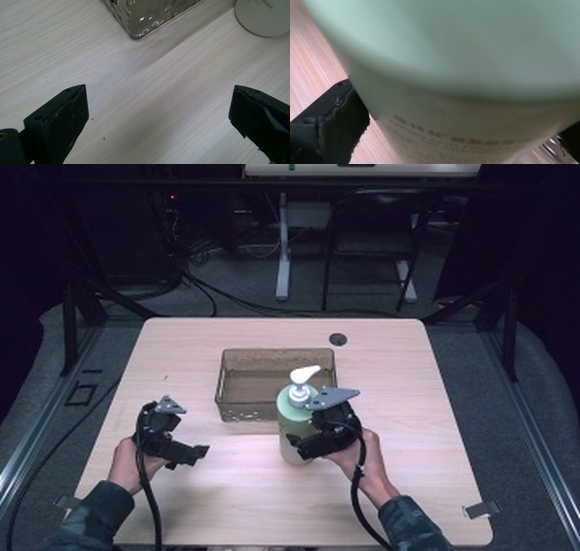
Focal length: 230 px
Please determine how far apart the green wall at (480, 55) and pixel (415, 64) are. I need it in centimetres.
1.0cm
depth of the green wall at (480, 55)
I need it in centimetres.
3.6cm
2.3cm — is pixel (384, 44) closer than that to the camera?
nope
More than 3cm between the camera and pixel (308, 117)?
yep
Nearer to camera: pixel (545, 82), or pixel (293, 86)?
pixel (545, 82)
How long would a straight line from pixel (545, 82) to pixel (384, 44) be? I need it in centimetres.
2.6cm
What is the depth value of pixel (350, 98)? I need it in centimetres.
7.9cm
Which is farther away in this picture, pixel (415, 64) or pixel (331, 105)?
pixel (331, 105)
